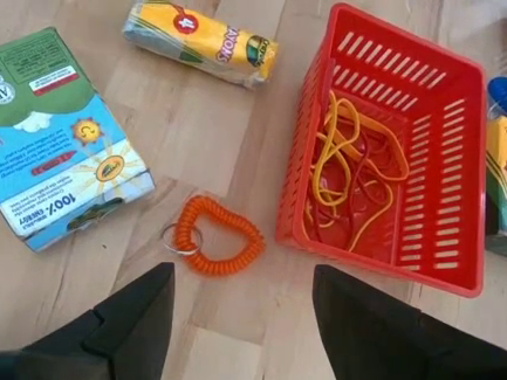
Q1. If a visual-servo error is the small yellow wrapped crayon pack at pixel (201,41)'s pixel position minus the flat green-and-blue printed packet at pixel (38,135)'s, does the x part of that error point left or right?
A1. Right.

Q2. Would turning the camera to the right make the flat green-and-blue printed packet at pixel (38,135) drift toward the edge of the frame?
A2. Yes.

Q3. Turn the image upside down: which of the flat green-and-blue printed packet at pixel (38,135) or the small yellow wrapped crayon pack at pixel (201,41) would now appear lower?
A3. The small yellow wrapped crayon pack.

